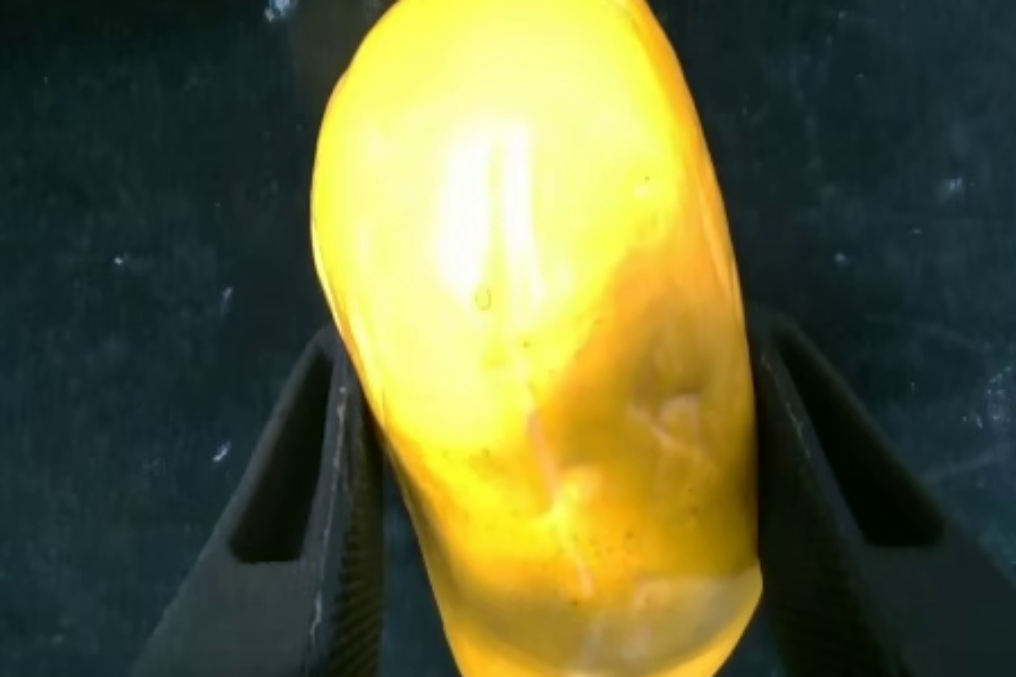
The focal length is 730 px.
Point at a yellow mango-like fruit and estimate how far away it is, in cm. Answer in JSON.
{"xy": [528, 263], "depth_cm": 7.4}
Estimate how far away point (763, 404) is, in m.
0.094
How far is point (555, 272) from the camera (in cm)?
7.4
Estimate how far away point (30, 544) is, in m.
0.132
